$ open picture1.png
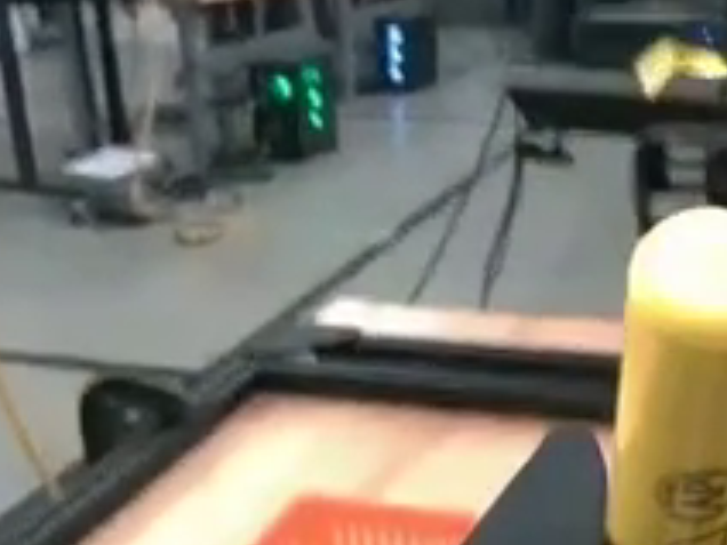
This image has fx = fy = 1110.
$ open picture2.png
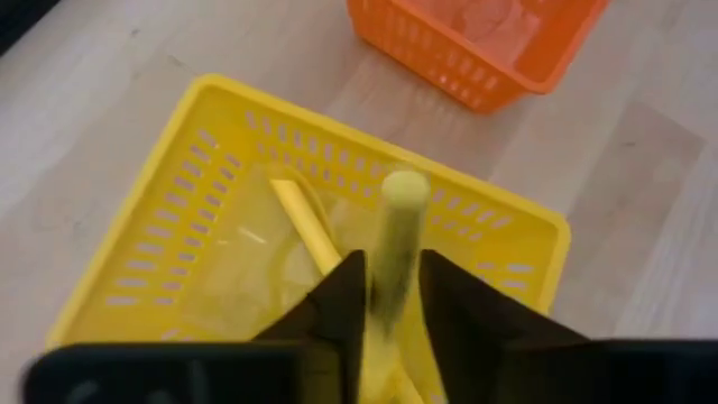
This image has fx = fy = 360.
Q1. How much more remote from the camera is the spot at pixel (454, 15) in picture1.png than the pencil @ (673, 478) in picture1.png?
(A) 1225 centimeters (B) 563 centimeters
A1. (B) 563 centimeters

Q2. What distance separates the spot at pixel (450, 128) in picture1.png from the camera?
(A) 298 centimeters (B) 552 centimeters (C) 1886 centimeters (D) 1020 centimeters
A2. (B) 552 centimeters

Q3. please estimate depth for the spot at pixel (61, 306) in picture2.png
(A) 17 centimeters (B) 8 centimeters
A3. (A) 17 centimeters

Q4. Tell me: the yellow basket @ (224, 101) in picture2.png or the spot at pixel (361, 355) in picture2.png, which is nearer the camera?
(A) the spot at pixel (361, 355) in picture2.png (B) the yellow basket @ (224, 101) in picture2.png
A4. (A) the spot at pixel (361, 355) in picture2.png

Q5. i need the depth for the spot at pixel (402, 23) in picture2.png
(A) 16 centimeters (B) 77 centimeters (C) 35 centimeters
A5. (A) 16 centimeters

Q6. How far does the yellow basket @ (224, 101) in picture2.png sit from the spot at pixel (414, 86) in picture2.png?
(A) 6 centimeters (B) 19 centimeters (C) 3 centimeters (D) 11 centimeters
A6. (D) 11 centimeters

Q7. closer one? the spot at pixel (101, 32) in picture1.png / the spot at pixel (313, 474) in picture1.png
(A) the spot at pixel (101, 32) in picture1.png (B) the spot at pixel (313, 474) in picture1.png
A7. (B) the spot at pixel (313, 474) in picture1.png

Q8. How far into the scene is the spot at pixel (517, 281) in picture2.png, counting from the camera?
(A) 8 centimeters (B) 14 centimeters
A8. (B) 14 centimeters

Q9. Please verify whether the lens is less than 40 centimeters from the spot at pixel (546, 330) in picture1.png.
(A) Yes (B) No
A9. (B) No

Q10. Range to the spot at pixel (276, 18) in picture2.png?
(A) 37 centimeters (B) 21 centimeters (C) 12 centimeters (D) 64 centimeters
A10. (B) 21 centimeters

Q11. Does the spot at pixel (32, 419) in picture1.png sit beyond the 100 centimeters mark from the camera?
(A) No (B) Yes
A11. (B) Yes

